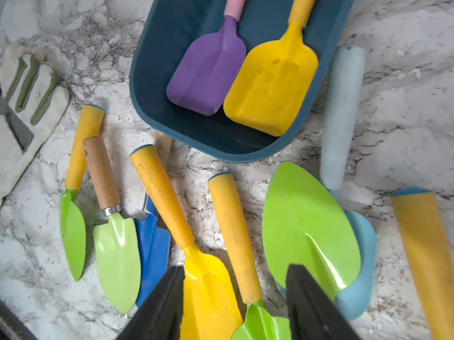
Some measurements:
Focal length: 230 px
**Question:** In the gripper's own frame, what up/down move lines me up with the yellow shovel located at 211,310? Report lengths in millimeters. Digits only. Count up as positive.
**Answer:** -134

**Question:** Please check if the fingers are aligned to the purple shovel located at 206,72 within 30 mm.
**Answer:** no

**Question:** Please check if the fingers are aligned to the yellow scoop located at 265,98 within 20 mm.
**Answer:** no

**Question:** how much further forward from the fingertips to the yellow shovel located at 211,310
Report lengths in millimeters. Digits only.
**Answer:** 68

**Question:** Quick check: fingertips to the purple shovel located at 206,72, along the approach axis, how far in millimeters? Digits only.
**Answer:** 190

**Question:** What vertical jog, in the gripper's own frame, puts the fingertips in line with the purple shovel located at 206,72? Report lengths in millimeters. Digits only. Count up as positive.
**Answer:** 49

